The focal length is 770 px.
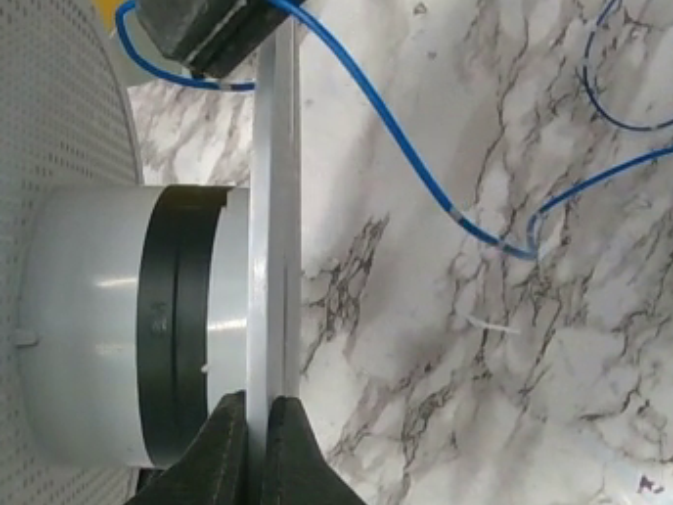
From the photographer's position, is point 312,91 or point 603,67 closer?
point 603,67

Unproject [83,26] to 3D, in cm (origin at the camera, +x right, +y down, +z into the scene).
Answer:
(-7.2, -6.4, 22.0)

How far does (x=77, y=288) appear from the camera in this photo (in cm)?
18.0

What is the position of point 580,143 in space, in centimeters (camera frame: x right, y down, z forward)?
(10.6, -4.7, 34.4)

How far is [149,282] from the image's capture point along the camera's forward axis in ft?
0.59

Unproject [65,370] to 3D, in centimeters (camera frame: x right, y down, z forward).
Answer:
(-6.5, 2.8, 18.0)

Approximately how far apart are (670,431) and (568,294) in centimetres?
6.9

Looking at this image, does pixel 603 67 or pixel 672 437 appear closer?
pixel 672 437

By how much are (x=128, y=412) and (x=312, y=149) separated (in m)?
0.25

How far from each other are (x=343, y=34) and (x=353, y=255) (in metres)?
0.12

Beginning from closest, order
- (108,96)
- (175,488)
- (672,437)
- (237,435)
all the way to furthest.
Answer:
(175,488)
(237,435)
(108,96)
(672,437)

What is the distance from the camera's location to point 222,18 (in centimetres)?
11.1

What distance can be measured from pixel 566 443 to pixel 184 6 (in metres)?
0.28

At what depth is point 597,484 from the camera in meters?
0.32

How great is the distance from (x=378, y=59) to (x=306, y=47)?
48mm

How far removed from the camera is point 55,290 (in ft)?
0.59

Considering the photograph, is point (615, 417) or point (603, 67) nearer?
point (615, 417)

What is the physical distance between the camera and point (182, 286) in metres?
0.18

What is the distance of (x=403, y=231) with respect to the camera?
15.09 inches

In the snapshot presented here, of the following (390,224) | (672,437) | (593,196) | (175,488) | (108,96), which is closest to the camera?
(175,488)

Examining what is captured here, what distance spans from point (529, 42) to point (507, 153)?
51 mm

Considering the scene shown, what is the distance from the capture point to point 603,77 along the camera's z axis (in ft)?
1.12

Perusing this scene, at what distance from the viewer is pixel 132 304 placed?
0.590 feet
